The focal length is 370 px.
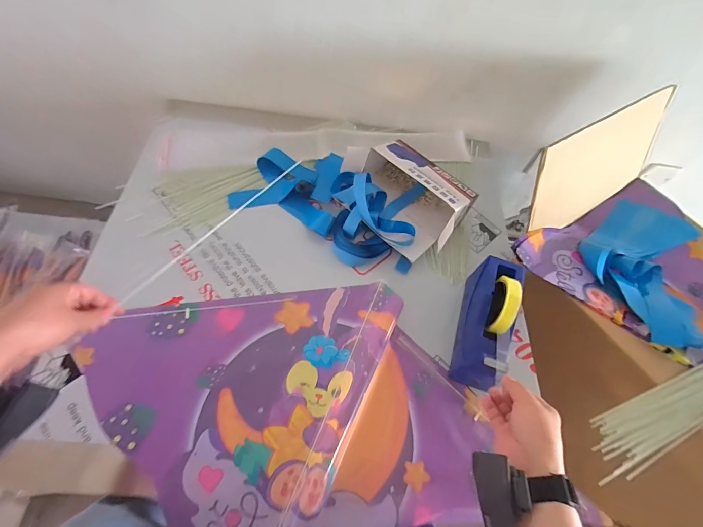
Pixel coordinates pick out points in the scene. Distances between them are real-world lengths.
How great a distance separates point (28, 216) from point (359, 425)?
1.044 metres

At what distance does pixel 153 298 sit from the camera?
1.996ft

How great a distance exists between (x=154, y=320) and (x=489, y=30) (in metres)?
0.855

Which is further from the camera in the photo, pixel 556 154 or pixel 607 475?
pixel 556 154

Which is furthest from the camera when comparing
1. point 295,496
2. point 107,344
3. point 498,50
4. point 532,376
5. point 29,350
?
point 498,50

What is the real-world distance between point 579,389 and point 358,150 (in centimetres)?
58.7

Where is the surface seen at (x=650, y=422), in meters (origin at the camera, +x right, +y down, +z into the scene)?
(0.438, 0.234, 0.541)

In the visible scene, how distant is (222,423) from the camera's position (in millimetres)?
532

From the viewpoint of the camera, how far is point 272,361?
58.5 centimetres

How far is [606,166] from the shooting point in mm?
716

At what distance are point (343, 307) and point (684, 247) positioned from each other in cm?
72.1

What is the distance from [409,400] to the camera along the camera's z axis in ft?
1.902

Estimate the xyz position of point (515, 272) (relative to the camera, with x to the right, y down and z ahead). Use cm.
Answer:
(27.2, 1.5, 61.3)

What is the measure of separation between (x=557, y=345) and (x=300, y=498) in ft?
1.618

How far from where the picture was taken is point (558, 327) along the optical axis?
0.654 meters

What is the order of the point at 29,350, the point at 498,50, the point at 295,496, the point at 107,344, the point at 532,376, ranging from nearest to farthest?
the point at 29,350 < the point at 295,496 < the point at 107,344 < the point at 532,376 < the point at 498,50

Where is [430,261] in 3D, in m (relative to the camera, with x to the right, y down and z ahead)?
(0.153, -0.004, 0.715)

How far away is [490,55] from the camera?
0.796 m

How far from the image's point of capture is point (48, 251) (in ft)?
3.214

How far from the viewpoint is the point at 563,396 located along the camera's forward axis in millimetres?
642

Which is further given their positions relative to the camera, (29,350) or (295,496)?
(295,496)

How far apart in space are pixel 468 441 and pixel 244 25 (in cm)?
99.7

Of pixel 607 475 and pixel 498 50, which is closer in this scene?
pixel 607 475
